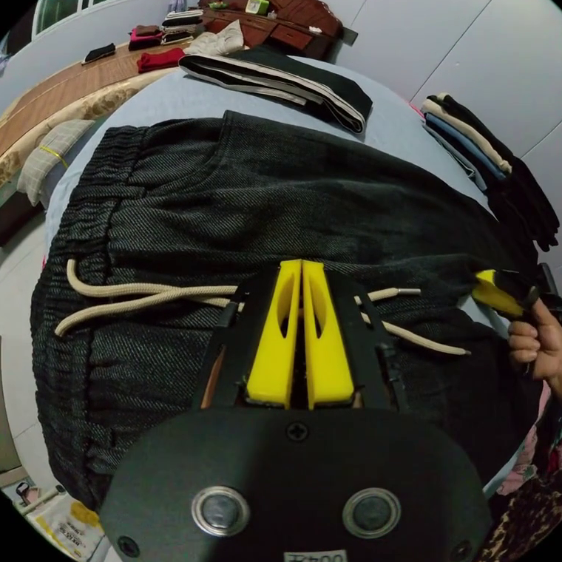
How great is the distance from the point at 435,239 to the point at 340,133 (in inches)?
9.22

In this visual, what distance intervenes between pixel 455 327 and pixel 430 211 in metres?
0.177

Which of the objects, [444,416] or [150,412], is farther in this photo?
[444,416]

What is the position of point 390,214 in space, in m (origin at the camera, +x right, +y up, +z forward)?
(0.131, 0.079, 0.221)

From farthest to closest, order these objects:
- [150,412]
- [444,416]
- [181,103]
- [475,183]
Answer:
[475,183], [181,103], [444,416], [150,412]

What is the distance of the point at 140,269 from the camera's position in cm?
13.0

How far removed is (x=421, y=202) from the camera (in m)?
0.247

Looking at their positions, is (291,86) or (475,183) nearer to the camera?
(291,86)

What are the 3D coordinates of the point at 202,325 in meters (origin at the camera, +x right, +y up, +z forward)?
(-0.053, -0.030, 0.133)

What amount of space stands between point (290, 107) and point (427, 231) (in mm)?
302

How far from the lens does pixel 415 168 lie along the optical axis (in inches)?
9.70

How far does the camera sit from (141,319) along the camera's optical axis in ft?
0.397

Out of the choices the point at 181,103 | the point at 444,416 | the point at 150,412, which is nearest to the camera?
the point at 150,412

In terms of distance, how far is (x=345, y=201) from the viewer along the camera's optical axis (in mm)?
195

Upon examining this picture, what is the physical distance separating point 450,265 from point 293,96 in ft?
1.173

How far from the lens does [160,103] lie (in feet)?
0.695

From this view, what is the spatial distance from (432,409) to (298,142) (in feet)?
1.044

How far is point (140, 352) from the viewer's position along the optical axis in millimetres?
115

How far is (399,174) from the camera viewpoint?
242mm

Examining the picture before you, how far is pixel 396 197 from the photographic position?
0.747 ft

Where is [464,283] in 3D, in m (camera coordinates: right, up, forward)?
(0.248, -0.007, 0.215)

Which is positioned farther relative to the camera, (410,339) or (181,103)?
(181,103)

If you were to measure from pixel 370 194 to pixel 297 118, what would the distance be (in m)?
0.191
